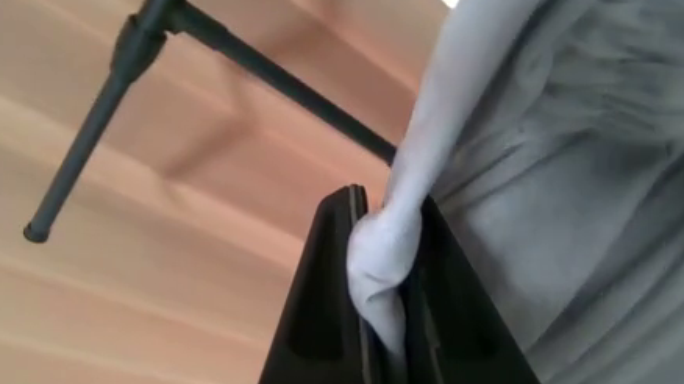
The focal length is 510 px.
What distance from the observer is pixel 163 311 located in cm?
88.6

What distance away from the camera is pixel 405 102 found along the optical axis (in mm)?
774

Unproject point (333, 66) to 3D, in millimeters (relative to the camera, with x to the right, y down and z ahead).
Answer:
(-13, -170, 709)

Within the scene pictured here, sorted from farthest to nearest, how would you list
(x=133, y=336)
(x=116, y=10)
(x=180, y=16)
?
(x=133, y=336) > (x=116, y=10) > (x=180, y=16)

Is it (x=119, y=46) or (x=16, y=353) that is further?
(x=16, y=353)

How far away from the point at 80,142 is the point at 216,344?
23.47 inches

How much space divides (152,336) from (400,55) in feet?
2.16

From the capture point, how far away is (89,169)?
27.39 inches

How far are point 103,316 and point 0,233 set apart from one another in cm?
21.9

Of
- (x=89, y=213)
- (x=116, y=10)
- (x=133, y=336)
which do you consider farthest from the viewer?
(x=133, y=336)

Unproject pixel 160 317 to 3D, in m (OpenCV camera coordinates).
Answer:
(-0.327, 0.226, 0.892)

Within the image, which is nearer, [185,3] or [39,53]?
[185,3]

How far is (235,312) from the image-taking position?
933mm

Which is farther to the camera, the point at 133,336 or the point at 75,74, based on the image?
the point at 133,336

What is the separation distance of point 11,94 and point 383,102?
482mm

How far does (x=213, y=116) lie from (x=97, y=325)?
453 millimetres

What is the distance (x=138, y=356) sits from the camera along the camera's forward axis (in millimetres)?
937

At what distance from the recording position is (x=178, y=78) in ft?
2.18

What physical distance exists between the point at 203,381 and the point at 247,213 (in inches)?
18.00

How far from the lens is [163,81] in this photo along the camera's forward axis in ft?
2.16

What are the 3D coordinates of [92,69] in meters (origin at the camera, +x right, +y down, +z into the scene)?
(-0.304, -0.149, 0.625)

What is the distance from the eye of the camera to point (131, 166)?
0.70 meters

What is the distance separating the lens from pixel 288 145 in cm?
76.7
